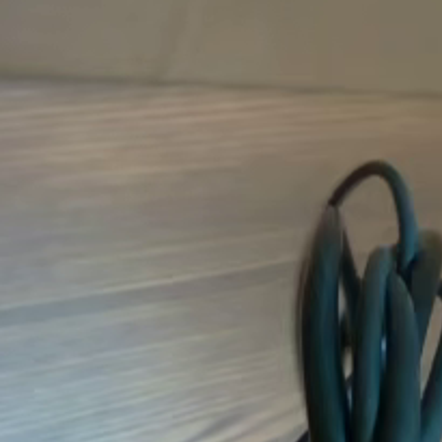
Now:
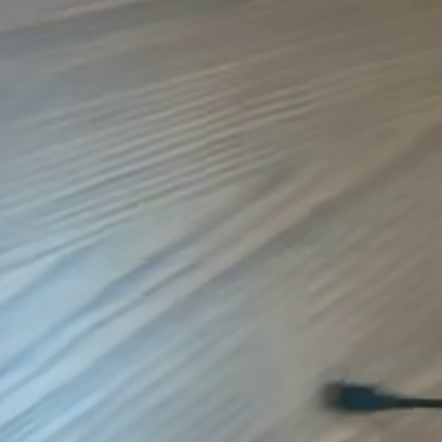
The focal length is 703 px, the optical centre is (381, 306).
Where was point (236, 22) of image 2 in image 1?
[218, 304]
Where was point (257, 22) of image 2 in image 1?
[234, 305]
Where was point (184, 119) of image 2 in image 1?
[164, 372]
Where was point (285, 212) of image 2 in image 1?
out of view
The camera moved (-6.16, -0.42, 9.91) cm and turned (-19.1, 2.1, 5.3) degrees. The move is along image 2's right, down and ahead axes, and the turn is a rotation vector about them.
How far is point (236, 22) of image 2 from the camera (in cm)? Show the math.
Same point in image 1: (218, 304)
Lens distortion: small
With the camera's turn undone = (218, 304) rotated by (19.1, -2.1, -5.3) degrees = (170, 77)
Parallax in x = 170 − 236 = -66 px
Pixels from centre = 170 − 381 = -211 px
Depth = (focal length × move right − pixels from centre × move ahead) ÷ parallax = (703 × (-6.16) − (-211) × 9.91) ÷ (-66) = (-4330.48 − (-2091.01)) ÷ (-66) = -2239.47 ÷ (-66) = 33.9 cm
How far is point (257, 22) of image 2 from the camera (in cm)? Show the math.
Same point in image 1: (234, 305)
Lens distortion: small
With the camera's turn undone = (234, 305) rotated by (19.1, -2.1, -5.3) degrees = (187, 77)
Parallax in x = 187 − 257 = -70 px
Pixels from centre = 187 − 381 = -194 px
Depth = (focal length × move right − pixels from centre × move ahead) ÷ parallax = (703 × (-6.16) − (-194) × 9.91) ÷ (-70) = (-4330.48 − (-1922.54)) ÷ (-70) = -2407.94 ÷ (-70) = 34.4 cm
